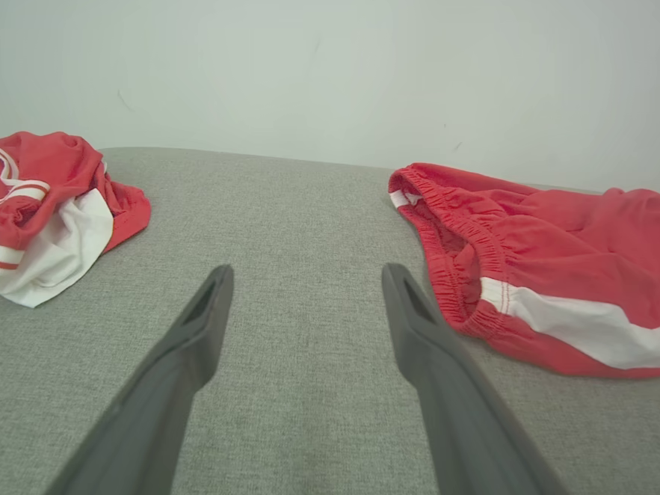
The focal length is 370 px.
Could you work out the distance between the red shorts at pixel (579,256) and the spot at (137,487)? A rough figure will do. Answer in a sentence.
As the crow flies, the red shorts at pixel (579,256) to the spot at (137,487) is 250 millimeters.
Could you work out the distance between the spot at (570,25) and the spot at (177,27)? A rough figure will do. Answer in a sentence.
As the crow flies, the spot at (570,25) to the spot at (177,27) is 612 millimeters.
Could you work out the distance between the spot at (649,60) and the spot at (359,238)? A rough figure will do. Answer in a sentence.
As the crow flies, the spot at (649,60) to the spot at (359,238) is 653 millimeters.
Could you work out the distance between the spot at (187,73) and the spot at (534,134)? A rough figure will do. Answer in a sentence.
As the crow flies, the spot at (187,73) to the spot at (534,134) is 606 millimeters.
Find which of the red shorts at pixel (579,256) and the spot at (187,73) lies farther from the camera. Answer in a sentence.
Between the red shorts at pixel (579,256) and the spot at (187,73), the more distant from the lens is the spot at (187,73).
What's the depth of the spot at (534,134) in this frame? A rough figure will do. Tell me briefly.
The depth at the spot at (534,134) is 666 millimeters.
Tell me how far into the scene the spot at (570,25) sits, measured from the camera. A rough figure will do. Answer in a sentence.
In this image, the depth of the spot at (570,25) is roughly 583 millimeters.
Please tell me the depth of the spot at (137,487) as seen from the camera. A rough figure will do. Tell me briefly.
The spot at (137,487) sits 53 millimeters from the camera.
